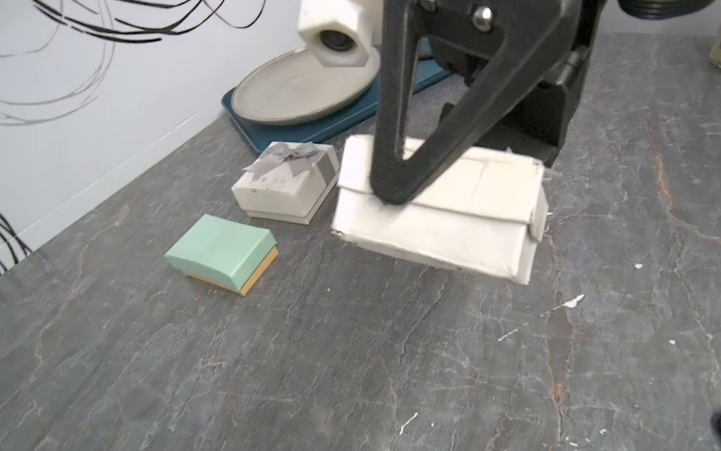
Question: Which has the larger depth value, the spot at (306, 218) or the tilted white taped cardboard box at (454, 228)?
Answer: It would be the spot at (306, 218).

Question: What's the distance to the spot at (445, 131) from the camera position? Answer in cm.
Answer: Somewhere near 13.5 cm.

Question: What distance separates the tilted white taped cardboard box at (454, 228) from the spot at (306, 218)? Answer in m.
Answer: Close to 0.260 m.

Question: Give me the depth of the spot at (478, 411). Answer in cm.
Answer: Its depth is about 22.8 cm.

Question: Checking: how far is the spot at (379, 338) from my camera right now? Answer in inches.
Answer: That's 11.1 in.

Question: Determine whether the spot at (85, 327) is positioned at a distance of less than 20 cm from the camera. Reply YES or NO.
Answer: NO

